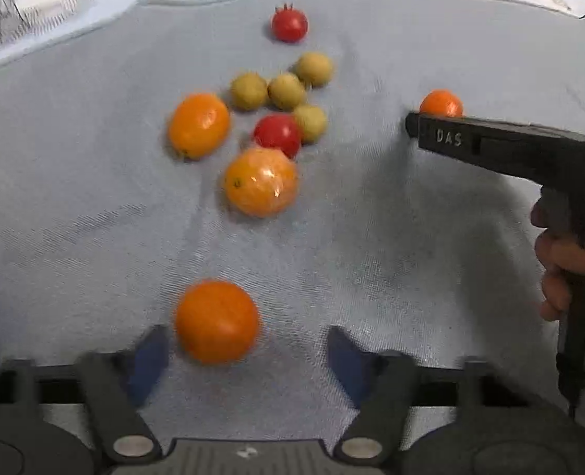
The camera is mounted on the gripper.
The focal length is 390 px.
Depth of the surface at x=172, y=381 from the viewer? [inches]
6.3 inches.
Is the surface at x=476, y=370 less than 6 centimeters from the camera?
No.
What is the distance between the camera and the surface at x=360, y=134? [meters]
0.254 meters.
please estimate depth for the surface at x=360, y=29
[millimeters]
322 millimeters.
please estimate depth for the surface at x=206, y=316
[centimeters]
15.3 centimeters.
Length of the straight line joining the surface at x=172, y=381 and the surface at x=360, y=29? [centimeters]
32.7 centimeters.
